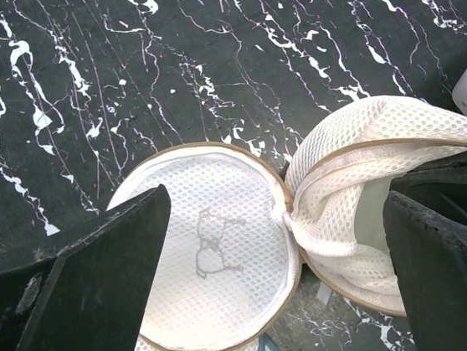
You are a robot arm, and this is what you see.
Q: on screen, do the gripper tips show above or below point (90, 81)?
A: below
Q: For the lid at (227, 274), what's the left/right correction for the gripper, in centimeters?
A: left 4.0 cm
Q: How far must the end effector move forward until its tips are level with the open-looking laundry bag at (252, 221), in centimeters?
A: 6.4 cm
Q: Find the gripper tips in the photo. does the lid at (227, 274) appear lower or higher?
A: lower
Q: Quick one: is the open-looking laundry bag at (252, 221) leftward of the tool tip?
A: yep
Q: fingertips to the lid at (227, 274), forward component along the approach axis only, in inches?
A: 1.2 in
